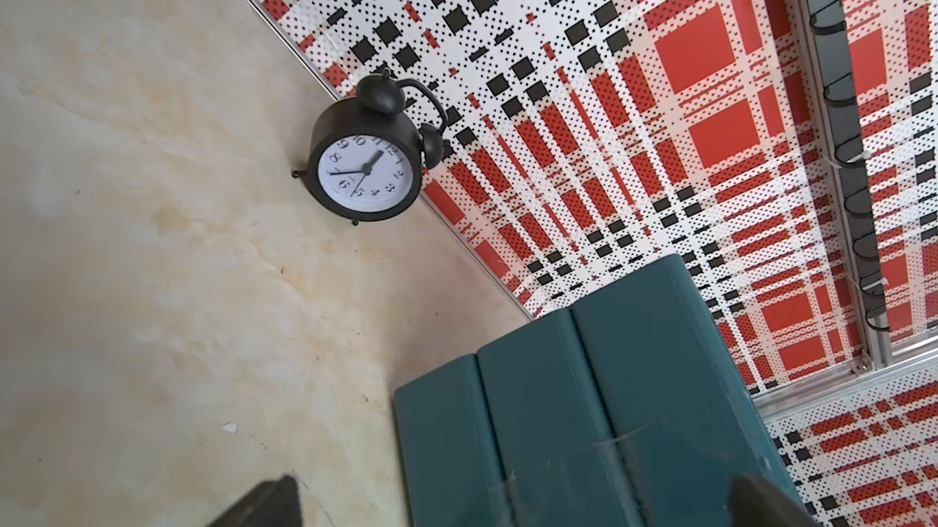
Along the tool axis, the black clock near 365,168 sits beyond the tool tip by 283mm.
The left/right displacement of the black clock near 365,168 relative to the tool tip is 112mm left.
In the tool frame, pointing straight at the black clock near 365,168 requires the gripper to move down.
